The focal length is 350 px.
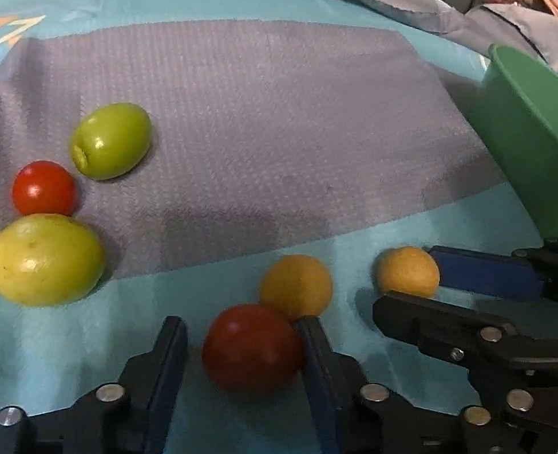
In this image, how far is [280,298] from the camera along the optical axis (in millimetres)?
121

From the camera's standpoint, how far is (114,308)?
120mm

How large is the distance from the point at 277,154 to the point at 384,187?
58mm

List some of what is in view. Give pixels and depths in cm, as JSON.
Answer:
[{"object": "large red tomato", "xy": [251, 347], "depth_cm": 10.2}, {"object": "green fruit", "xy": [111, 139], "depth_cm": 13.5}, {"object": "small red tomato", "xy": [43, 187], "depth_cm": 11.9}, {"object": "orange fruit", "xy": [296, 285], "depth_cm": 12.3}, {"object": "yellow-green fruit", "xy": [45, 257], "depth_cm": 9.7}]

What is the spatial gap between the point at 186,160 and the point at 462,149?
158mm

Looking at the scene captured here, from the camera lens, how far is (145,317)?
12.1 cm

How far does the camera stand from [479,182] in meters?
0.178

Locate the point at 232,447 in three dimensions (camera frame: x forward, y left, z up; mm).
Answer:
(101, 14, -74)

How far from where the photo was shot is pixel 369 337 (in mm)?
136

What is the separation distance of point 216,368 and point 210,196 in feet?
0.264

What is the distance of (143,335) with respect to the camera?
0.117 m

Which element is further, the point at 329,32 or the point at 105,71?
the point at 329,32

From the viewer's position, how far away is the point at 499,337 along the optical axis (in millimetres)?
87

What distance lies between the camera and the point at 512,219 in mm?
165

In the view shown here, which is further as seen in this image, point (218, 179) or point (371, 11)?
point (371, 11)

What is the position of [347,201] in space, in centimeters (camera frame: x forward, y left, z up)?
(16.9, -3.3, 1.2)

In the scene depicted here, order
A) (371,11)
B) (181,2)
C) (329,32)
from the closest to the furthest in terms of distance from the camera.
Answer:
(329,32) < (181,2) < (371,11)
